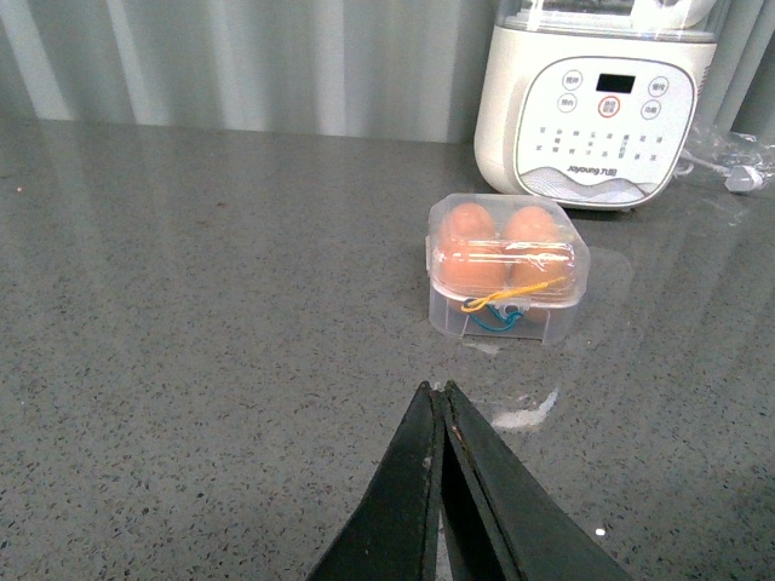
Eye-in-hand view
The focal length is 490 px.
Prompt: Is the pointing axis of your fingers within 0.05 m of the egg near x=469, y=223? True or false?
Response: False

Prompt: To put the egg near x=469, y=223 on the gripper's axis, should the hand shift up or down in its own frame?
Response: Down

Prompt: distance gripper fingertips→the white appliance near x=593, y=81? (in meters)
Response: 0.414 m

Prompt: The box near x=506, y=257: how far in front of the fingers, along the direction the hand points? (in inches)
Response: 7.5 in

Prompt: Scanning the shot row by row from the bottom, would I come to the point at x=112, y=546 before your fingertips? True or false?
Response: True

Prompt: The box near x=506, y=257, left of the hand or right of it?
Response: Right

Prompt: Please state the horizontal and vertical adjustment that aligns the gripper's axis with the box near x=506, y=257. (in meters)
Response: Right 0.065 m; down 0.057 m

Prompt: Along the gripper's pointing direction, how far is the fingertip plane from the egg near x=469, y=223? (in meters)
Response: 0.231 m

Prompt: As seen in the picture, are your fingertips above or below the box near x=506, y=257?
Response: Below

